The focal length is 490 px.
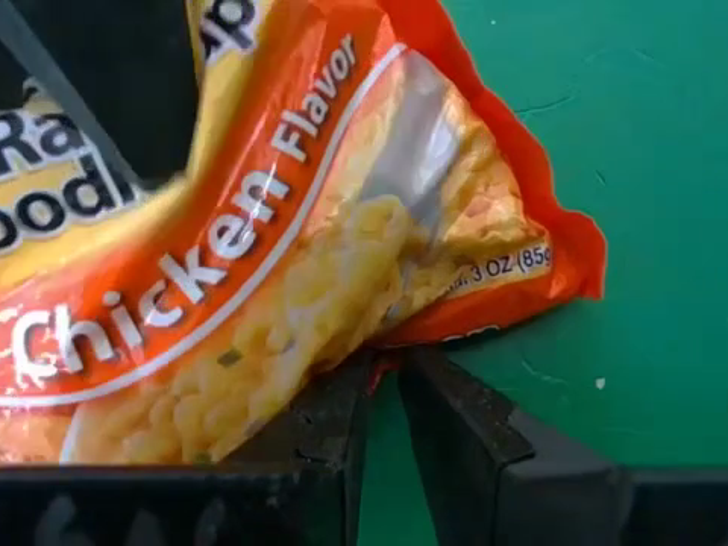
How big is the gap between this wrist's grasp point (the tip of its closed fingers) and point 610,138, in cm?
7.0

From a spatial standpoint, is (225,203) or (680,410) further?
(680,410)

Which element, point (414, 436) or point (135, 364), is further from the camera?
point (414, 436)

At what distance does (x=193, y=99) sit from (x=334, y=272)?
3.3 centimetres

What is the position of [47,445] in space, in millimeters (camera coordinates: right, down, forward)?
(-46, 25, 69)

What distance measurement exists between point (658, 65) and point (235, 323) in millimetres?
108

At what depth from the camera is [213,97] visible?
2.71 inches

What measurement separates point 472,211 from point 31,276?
0.073 metres

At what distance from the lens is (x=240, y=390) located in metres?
0.076

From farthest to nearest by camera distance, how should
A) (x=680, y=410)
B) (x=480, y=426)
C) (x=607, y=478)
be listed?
(x=680, y=410) → (x=480, y=426) → (x=607, y=478)

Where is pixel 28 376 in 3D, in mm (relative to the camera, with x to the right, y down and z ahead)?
(-49, 15, 68)

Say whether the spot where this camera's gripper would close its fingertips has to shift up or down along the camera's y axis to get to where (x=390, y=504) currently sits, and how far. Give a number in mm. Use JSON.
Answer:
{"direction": "down", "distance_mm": 28}

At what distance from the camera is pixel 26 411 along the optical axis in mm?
69

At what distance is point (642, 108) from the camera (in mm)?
111

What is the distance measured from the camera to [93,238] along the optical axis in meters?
0.068

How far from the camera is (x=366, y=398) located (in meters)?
0.086

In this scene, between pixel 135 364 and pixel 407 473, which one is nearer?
pixel 135 364

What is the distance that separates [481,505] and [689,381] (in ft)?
0.193

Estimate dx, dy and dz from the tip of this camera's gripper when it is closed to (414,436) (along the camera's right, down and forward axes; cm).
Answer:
(0.5, 1.2, -1.2)

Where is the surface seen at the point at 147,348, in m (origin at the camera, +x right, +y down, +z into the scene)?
(-0.033, 0.011, 0.072)

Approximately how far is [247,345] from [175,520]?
0.136 feet

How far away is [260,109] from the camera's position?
0.243ft

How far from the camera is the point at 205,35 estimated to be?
68 millimetres

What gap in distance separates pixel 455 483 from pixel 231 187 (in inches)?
2.21

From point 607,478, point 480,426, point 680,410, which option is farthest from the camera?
point 680,410

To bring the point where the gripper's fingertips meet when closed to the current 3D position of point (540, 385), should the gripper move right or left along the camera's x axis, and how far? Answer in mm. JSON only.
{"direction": "right", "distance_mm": 31}

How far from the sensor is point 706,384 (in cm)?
9.7
